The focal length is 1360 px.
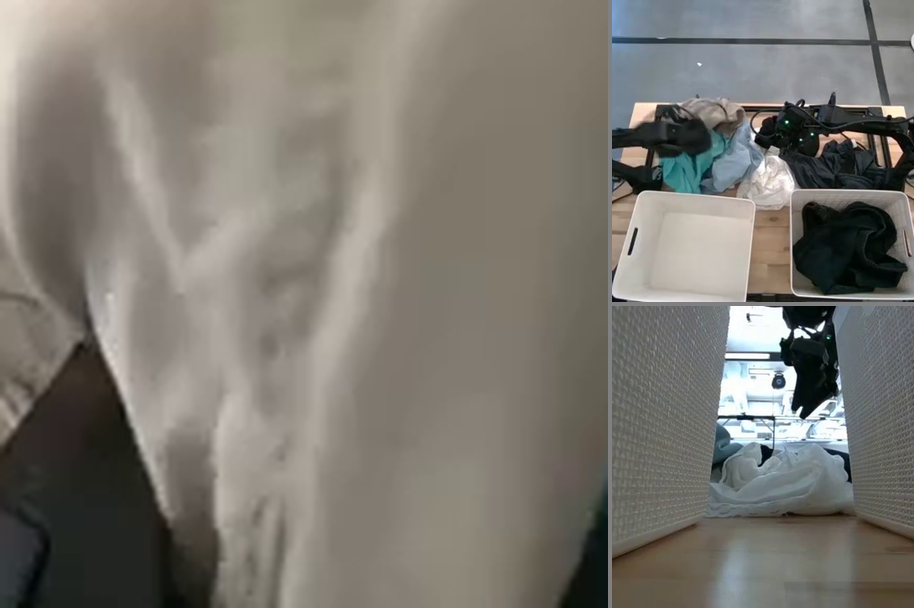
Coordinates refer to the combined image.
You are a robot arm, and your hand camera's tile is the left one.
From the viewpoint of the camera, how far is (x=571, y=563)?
71 mm

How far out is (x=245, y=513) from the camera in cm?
7.6

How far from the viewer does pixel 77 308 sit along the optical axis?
89mm

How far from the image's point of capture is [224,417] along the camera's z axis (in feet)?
0.256
